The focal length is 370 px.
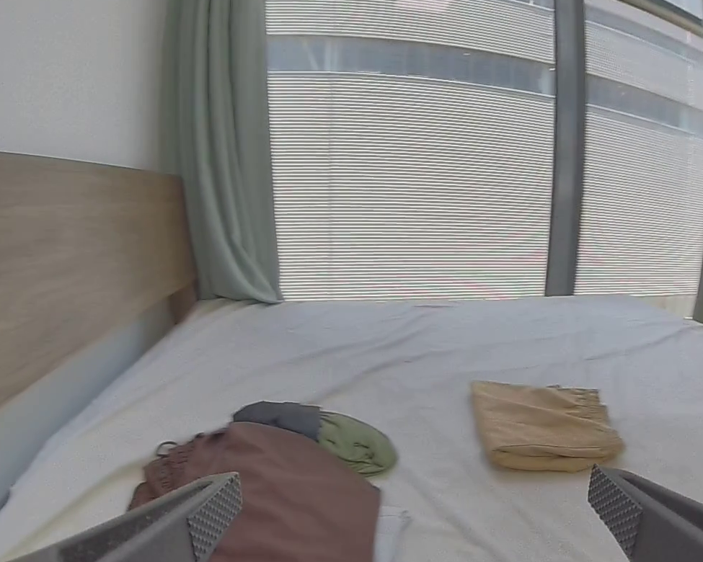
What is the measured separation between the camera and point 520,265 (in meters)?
1.656

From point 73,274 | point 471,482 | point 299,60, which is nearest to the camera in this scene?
point 471,482

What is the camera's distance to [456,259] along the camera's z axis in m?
1.613

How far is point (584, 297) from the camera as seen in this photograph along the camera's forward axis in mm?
1507

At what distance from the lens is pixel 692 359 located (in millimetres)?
780

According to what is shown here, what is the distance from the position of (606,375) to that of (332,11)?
167.4 cm

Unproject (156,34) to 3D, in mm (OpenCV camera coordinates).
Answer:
(-706, -855, 1114)

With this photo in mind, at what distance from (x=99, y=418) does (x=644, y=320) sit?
5.416 feet

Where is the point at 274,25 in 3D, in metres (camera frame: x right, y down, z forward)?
(-0.347, -1.052, 1.377)

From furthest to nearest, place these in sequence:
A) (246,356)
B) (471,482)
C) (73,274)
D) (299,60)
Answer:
(299,60) → (246,356) → (73,274) → (471,482)

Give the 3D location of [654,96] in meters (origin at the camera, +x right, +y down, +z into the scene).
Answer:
(1.563, -1.006, 1.460)

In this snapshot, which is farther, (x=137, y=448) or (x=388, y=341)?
(x=388, y=341)

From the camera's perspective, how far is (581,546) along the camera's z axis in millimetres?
334

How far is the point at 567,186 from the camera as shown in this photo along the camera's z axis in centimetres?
151.3

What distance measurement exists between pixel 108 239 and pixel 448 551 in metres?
0.955

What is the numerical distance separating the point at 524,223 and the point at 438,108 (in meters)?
0.664

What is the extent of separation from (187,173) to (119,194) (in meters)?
0.416

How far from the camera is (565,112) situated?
4.811 ft

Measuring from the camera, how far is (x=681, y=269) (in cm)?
161.0

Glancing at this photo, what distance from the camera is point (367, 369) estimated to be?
849 mm

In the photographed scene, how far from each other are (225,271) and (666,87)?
7.797ft

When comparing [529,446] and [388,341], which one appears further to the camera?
[388,341]

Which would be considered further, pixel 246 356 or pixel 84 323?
pixel 246 356
